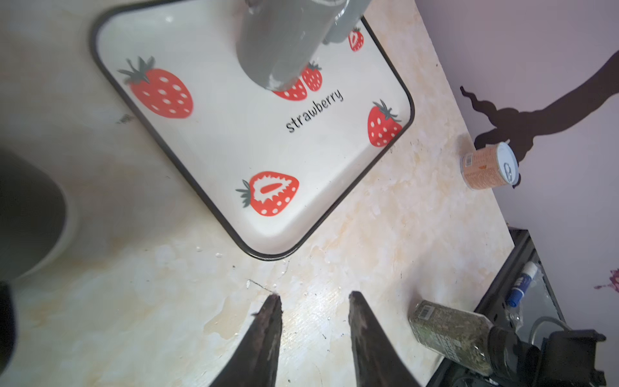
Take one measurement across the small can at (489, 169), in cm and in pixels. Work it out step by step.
Actual size ≈ 7.0 cm
Opposite edges: (483, 148), (494, 186)
Apparent size = √((494 − 483)² + (186 − 148)²) = 40 px
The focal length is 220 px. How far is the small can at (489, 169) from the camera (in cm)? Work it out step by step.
Distance from the camera = focal length × actual size / apparent size = 220 × 7.0 / 40 = 38.5 cm
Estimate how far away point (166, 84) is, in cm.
21.0
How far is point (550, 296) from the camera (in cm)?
49.1
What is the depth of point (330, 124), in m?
0.296
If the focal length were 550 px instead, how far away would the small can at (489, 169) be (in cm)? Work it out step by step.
Distance from the camera = focal length × actual size / apparent size = 550 × 7.0 / 40 = 96.2 cm
